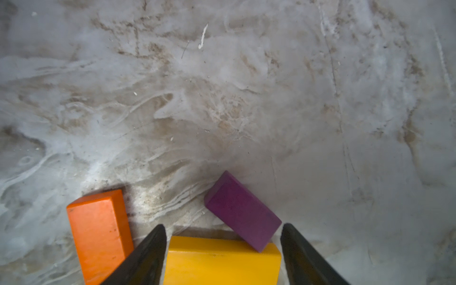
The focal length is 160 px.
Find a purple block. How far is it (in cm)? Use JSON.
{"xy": [230, 201], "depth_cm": 12.0}
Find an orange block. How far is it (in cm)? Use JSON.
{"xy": [97, 214], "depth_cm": 10.7}
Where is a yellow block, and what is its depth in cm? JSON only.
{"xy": [203, 261], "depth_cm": 12.0}
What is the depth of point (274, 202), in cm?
14.2
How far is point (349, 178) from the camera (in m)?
0.152
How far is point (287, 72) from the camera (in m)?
0.135
